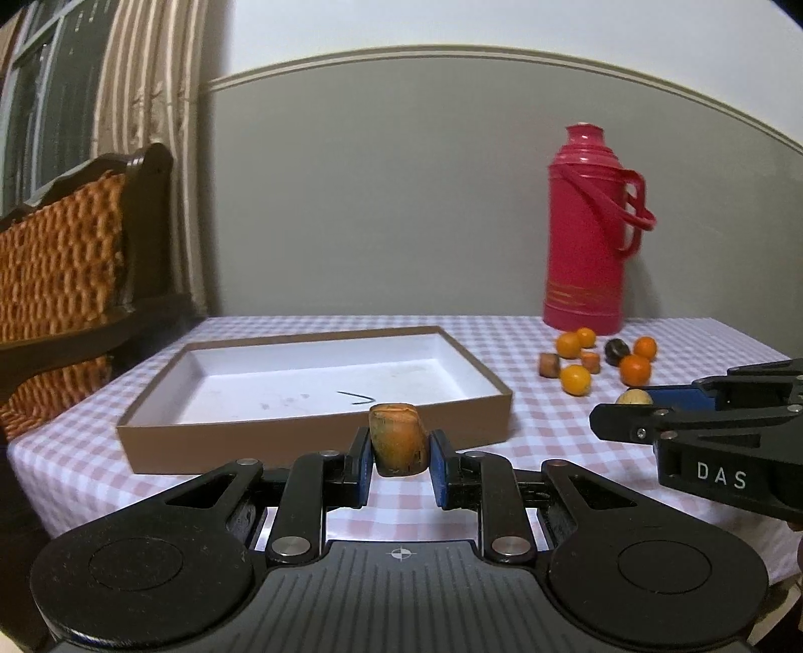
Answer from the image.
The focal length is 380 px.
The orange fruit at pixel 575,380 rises 2.7 cm from the table.
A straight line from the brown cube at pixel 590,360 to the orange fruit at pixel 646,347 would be 11.1 cm long.
